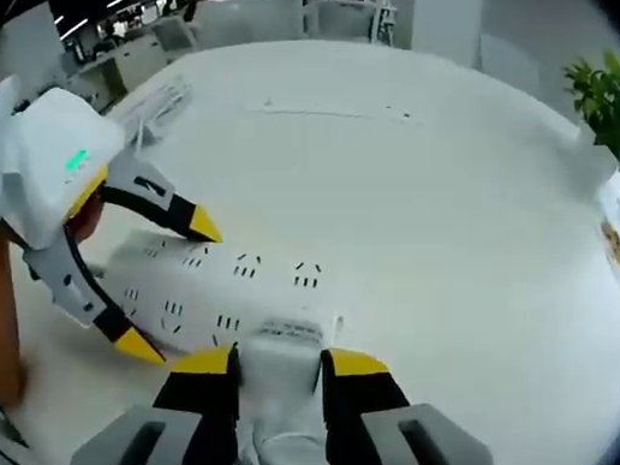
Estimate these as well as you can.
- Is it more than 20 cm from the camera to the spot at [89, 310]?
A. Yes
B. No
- B
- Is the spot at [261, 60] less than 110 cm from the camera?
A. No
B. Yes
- B
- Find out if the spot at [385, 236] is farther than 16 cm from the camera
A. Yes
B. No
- A
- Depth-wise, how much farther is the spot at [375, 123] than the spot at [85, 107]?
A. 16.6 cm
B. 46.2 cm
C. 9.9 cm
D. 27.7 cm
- D
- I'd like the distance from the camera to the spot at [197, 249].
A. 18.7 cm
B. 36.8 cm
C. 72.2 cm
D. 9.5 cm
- A
